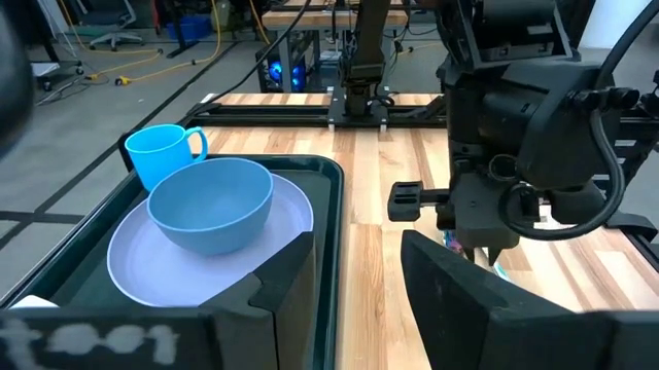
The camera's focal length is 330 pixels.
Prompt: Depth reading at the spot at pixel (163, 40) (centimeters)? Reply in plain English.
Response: From the lens, the spot at pixel (163, 40) is about 439cm away.

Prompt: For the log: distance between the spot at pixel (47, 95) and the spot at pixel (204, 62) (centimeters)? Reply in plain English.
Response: As the crow flies, the spot at pixel (47, 95) to the spot at pixel (204, 62) is 146cm.

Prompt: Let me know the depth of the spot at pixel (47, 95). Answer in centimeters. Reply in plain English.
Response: As far as I can tell, the spot at pixel (47, 95) is 300cm from the camera.

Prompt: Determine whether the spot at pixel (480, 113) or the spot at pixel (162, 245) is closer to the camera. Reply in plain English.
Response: Comparing the spot at pixel (480, 113) and the spot at pixel (162, 245), the smaller distance from the camera belongs to the spot at pixel (480, 113).

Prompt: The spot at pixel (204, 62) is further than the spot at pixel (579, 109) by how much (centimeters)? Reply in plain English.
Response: Taking the spot at pixel (579, 109) as the reference, the spot at pixel (204, 62) is farther away by 348cm.

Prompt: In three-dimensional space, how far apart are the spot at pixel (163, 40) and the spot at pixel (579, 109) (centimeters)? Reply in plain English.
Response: The direct distance between the spot at pixel (163, 40) and the spot at pixel (579, 109) works out to 521cm.

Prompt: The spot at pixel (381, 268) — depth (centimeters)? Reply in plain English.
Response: The picture puts the spot at pixel (381, 268) at a depth of 40cm.

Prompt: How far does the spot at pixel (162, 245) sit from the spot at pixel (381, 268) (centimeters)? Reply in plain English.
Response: A straight line from the spot at pixel (381, 268) to the spot at pixel (162, 245) would be 27cm long.

